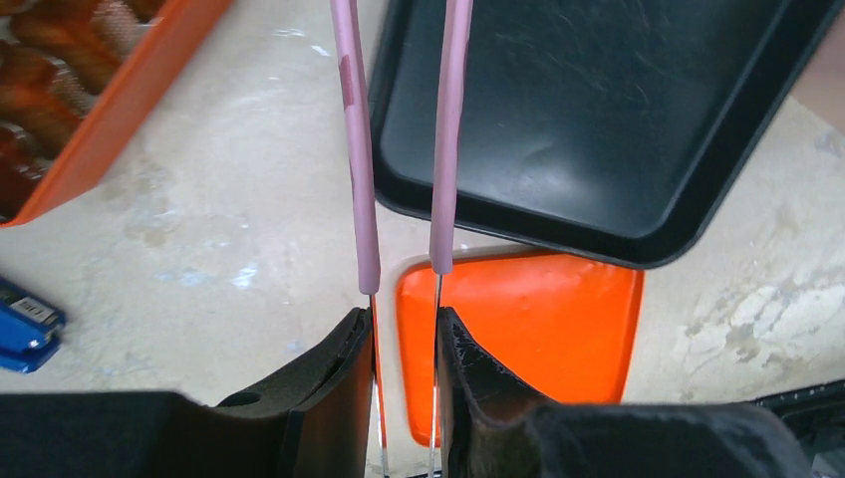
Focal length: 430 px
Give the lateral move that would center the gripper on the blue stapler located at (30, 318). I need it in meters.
Roughly 0.254 m left for the blue stapler located at (30, 318).

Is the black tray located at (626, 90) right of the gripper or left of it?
Should be right.

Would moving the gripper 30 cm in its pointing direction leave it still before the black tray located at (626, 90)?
No

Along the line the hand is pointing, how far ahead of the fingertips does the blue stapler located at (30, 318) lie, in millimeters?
About 70 mm.

